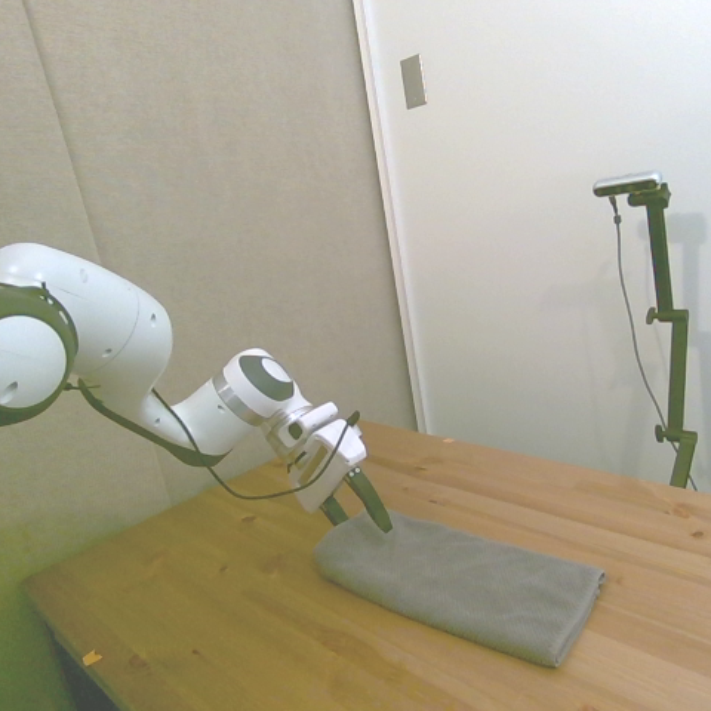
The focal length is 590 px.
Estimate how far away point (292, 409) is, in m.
0.878
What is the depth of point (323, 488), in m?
0.882
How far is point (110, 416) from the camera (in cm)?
67.6
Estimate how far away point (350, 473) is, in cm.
83.6
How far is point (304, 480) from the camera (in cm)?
91.9
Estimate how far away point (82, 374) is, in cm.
59.4
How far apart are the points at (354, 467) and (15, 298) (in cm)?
49.0
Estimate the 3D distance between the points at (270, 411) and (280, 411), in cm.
5.1
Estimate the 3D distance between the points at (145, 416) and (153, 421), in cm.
1.6
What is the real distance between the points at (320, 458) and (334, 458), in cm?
3.9
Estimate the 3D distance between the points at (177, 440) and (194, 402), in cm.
5.8
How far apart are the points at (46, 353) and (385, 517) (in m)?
0.505
